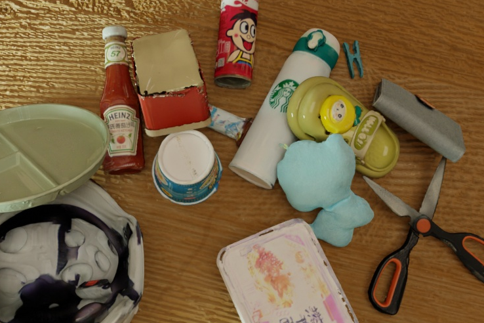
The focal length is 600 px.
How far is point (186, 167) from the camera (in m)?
0.738
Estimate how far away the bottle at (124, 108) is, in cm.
82.8
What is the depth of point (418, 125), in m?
0.789
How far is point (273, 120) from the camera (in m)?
0.780
